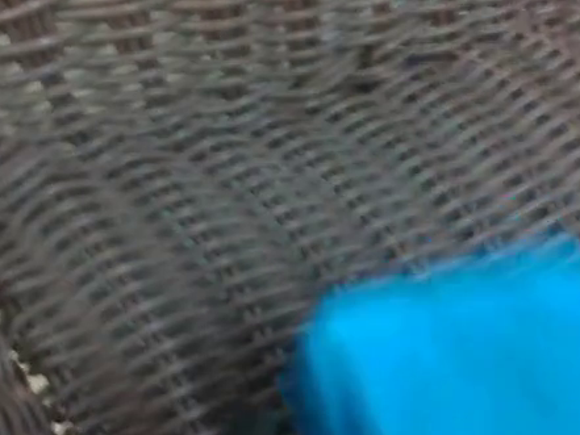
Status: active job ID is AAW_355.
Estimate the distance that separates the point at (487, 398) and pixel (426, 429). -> Approximately 1.1 centimeters.
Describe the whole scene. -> Most of the view is filled by a brownish-grey woven surface, like the inside of a basket or a wicker seat. A plain, bright blue object with a soft, blurred outline covers the lower right corner. The whole image is somewhat out of focus.
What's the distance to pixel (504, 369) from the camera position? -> 13.0 centimeters, roughly.
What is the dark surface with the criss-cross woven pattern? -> It is wicker, or a similar woven material.
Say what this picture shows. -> A blurry close-up of a dark woven wicker surface with something bright blue in front of it.
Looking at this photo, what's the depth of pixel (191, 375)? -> Maybe 17.6 centimeters.
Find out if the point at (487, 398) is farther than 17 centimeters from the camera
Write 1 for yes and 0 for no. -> 0
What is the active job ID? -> The active job ID is AAW_355.
